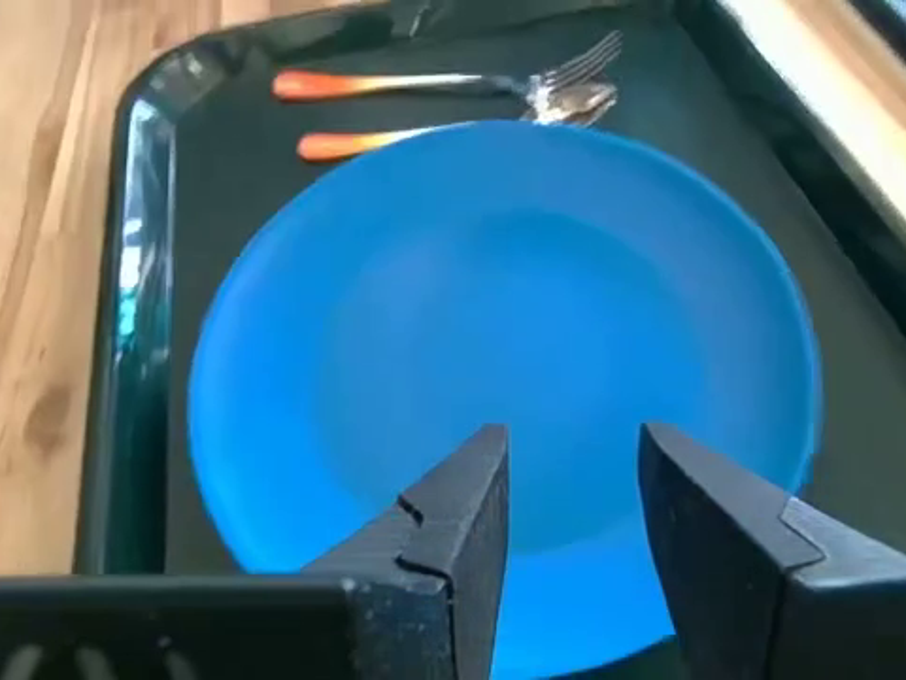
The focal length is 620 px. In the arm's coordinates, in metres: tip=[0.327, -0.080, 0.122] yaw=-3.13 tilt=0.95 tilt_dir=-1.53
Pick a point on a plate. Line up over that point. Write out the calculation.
Plate: pixel (514, 276)
Spot straight below the gripper: (567, 588)
Error right in the image ≈ -0.019 m
Error up in the image ≈ 0.137 m
Image right, in the arm's axes = (cos(yaw), sin(yaw)) = (cos(-3.13), sin(-3.13)) = (-1.000, -0.012)
Image up, in the arm's axes = (-sin(yaw), cos(yaw)) = (0.012, -1.000)
Move = error right × image right + error up × image up = -0.019 × (-1.000, -0.012) + 0.137 × (0.012, -1.000) = (0.021, -0.137) m
Target = tip + move = (0.327, -0.080) + (0.021, -0.137) = (0.348, -0.217) m
Distance to move = √(0.021² + (-0.137)²) = 0.139 m
Lined up to begin with (within 0.02 m)? 0.139 ≥ 0.02, so no
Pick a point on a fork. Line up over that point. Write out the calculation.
Fork: pixel (299, 85)
Spot straight below the gripper: (567, 588)
Error right in the image ≈ -0.150 m
Error up in the image ≈ 0.285 m
Image right, in the arm's axes = (cos(yaw), sin(yaw)) = (cos(-3.13), sin(-3.13)) = (-1.000, -0.012)
Image up, in the arm's axes = (-sin(yaw), cos(yaw)) = (0.012, -1.000)
Move = error right × image right + error up × image up = -0.150 × (-1.000, -0.012) + 0.285 × (0.012, -1.000) = (0.153, -0.283) m
Target = tip + move = (0.327, -0.080) + (0.153, -0.283) = (0.480, -0.363) m
Distance to move = √(0.153² + (-0.283)²) = 0.322 m
Lined up to begin with (within 0.02 m)? 0.322 ≥ 0.02, so no
